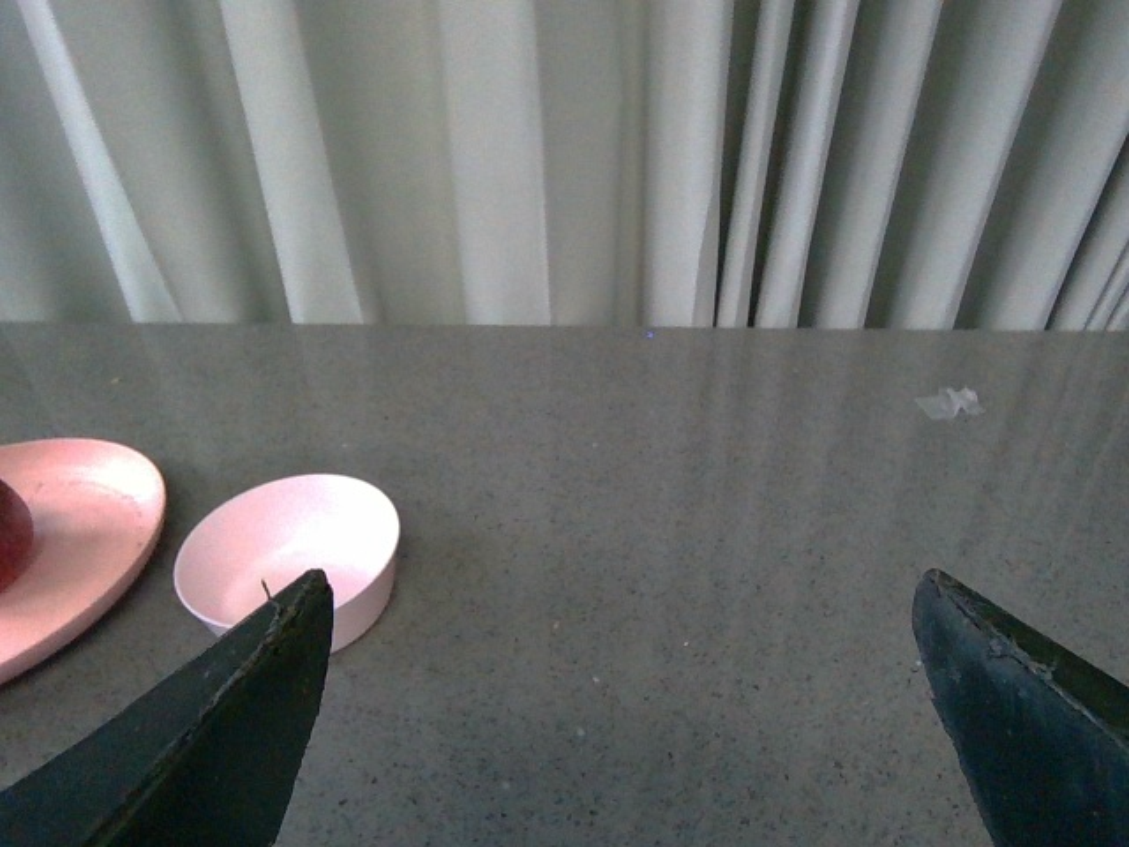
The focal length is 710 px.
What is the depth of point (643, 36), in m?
0.585
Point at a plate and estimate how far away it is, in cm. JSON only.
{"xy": [92, 493], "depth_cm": 49.1}
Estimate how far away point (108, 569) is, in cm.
42.8
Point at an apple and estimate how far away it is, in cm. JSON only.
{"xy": [18, 530], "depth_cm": 42.3}
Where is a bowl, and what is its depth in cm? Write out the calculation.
Location: (327, 521)
Edges: (183, 541), (395, 571)
Size in pixels = √((395 − 183)² + (571 − 541)²) = 214 px
True size ≈ 12.2 cm
Depth = focal length × true size ÷ size in pixels = 710 × 12.2 ÷ 214 = 40.5 cm
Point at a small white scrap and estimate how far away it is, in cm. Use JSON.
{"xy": [949, 401], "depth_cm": 60.0}
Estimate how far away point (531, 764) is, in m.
0.323
